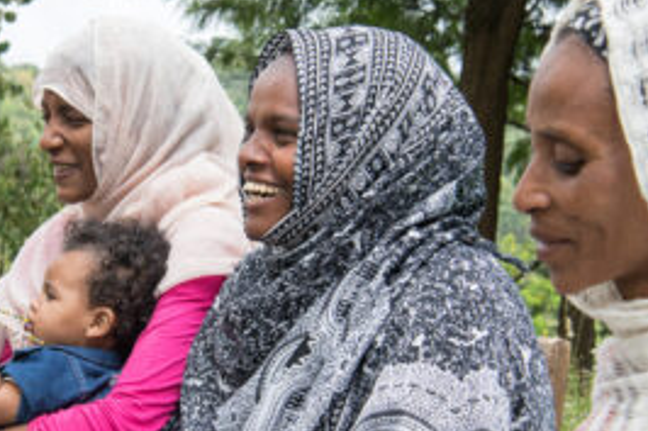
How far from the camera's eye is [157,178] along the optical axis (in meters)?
3.31

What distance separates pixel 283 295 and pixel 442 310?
429 mm

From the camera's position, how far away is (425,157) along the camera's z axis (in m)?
2.53

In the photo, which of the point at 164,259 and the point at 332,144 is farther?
the point at 164,259

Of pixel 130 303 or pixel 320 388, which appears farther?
pixel 130 303

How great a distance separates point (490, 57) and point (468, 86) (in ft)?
0.63

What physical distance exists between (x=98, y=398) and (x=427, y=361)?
0.94 m

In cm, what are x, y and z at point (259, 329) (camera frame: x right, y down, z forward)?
(-13, 24, 269)

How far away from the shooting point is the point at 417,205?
253cm

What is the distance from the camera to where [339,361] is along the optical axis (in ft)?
7.77

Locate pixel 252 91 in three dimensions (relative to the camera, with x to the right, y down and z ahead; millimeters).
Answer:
(-154, -264, 2754)

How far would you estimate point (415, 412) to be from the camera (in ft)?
7.24

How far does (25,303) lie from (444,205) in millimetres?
1371

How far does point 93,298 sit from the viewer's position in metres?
2.95

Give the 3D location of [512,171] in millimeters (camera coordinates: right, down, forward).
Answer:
(1220, -281, 8629)

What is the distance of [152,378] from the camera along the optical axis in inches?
111

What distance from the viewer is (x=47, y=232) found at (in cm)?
353

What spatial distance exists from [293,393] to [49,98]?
136cm

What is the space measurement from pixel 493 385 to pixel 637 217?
19.5 inches

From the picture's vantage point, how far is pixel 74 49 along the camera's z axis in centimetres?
344

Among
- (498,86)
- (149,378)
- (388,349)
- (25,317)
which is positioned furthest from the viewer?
(498,86)

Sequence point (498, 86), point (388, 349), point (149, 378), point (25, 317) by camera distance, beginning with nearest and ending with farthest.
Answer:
1. point (388, 349)
2. point (149, 378)
3. point (25, 317)
4. point (498, 86)

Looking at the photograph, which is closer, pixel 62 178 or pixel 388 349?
pixel 388 349
